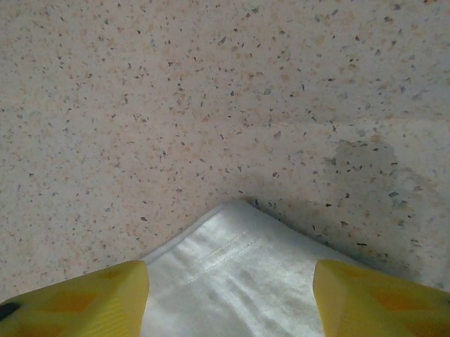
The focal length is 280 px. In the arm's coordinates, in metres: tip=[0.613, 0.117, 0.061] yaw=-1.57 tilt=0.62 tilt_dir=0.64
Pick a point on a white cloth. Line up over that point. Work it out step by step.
White cloth: pixel (233, 276)
Going straight down, the gripper lands at: (263, 246)
Gap right in the image ≈ -0.015 m
Gap up in the image ≈ -0.017 m
Image right, in the arm's axes = (cos(yaw), sin(yaw)) = (cos(-1.57), sin(-1.57)) = (0.001, -1.000)
Image up, in the arm's axes = (-sin(yaw), cos(yaw)) = (1.000, 0.001)
Move = gap right · image right + gap up · image up = -0.015 · (0.001, -1.000) + (-0.017) · (1.000, 0.001) = (-0.017, 0.015) m
Target = tip + move = (0.613, 0.117) + (-0.017, 0.015) = (0.596, 0.132) m
Length of the move = √((-0.017)² + 0.015²) = 0.023 m
Lined up before the move (within 0.02 m)? 0.023 ≥ 0.02, so no
